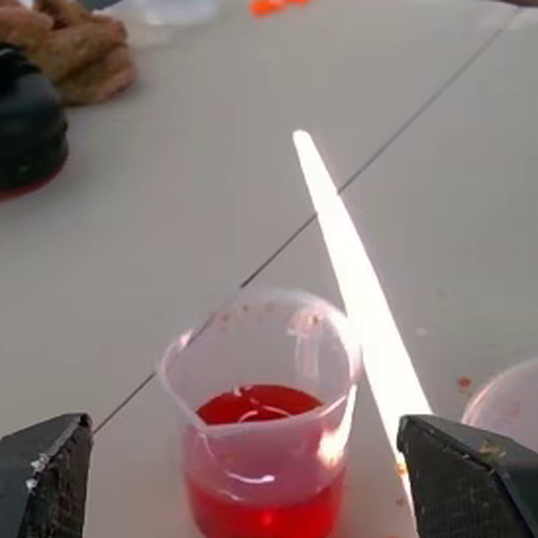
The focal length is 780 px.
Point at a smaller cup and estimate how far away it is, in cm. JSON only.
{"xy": [260, 383], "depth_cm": 32.3}
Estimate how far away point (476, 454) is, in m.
0.08
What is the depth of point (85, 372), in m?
0.41
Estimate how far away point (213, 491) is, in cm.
30.0
